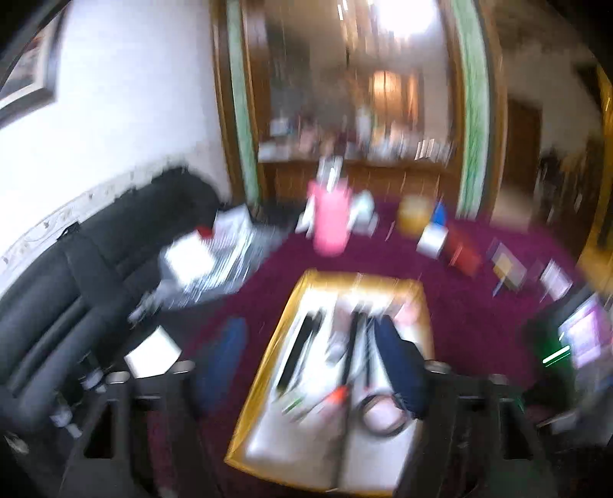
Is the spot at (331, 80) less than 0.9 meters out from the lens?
No
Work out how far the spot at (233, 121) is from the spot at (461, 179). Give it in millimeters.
1529 millimeters
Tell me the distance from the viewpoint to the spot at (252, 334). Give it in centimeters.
33.9 centimeters
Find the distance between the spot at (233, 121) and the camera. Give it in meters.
1.353 meters
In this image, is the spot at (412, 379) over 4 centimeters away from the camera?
Yes
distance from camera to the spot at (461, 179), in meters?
1.154 meters
